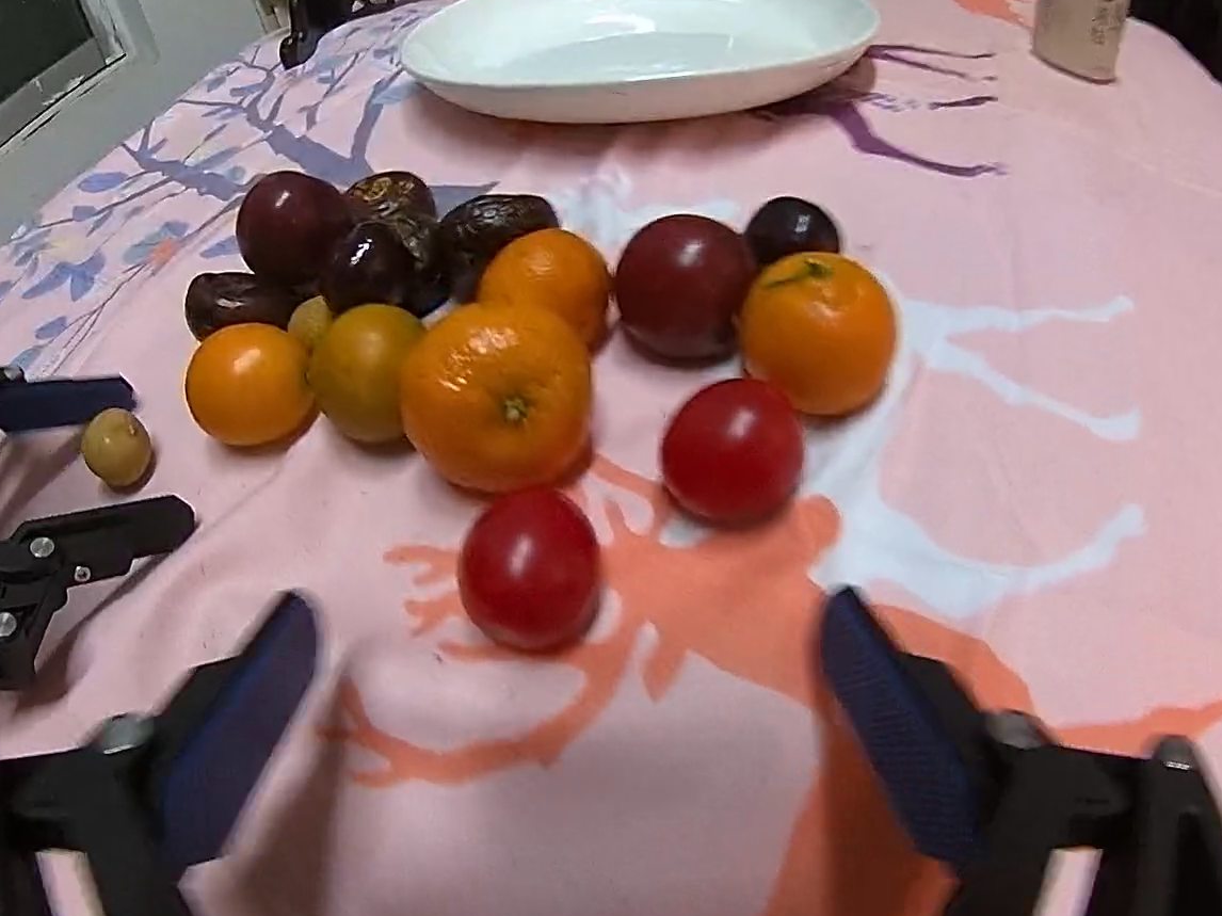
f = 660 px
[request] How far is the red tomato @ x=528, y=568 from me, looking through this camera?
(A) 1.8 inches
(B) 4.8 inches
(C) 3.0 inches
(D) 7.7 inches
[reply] (B) 4.8 inches
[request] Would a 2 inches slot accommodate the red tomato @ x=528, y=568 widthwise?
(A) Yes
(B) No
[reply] (A) Yes
